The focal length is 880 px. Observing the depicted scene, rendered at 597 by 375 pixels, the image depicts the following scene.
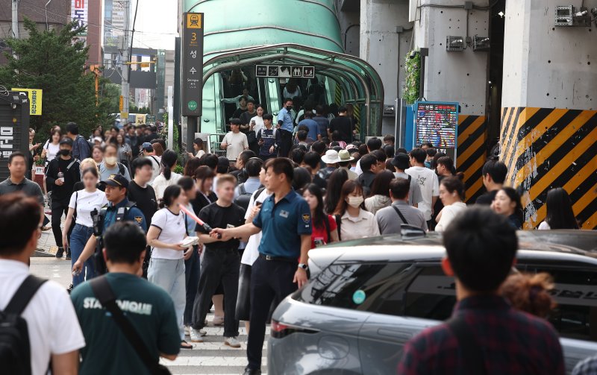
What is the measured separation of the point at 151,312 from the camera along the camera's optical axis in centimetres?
416

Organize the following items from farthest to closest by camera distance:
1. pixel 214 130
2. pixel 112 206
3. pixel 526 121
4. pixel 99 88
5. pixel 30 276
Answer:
1. pixel 99 88
2. pixel 214 130
3. pixel 526 121
4. pixel 112 206
5. pixel 30 276

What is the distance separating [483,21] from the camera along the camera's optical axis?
61.3 ft

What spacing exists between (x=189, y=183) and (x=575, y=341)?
4908mm

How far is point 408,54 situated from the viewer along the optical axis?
19609 millimetres

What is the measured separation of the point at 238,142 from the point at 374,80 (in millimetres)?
6315

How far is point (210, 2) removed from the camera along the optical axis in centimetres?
2884

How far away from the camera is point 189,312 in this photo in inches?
377

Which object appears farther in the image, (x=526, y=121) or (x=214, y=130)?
(x=214, y=130)

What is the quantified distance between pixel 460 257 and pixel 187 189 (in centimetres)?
587

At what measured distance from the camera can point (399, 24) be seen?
25016 millimetres

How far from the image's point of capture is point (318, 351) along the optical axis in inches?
197

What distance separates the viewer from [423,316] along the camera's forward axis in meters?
4.78

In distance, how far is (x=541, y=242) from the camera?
17.0 feet

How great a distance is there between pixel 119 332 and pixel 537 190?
9.87 meters

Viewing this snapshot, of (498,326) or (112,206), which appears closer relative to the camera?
(498,326)

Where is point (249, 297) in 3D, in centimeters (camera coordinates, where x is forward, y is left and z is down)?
(835, 46, 104)

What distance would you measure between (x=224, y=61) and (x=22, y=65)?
8560 millimetres

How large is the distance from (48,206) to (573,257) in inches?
668

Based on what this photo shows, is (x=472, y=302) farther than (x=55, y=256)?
No

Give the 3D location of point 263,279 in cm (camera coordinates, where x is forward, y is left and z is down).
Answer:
(735, 30, 77)

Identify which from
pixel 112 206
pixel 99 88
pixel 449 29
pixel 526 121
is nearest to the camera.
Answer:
pixel 112 206

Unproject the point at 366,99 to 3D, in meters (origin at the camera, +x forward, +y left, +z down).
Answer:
(23.38, -1.79, -2.33)
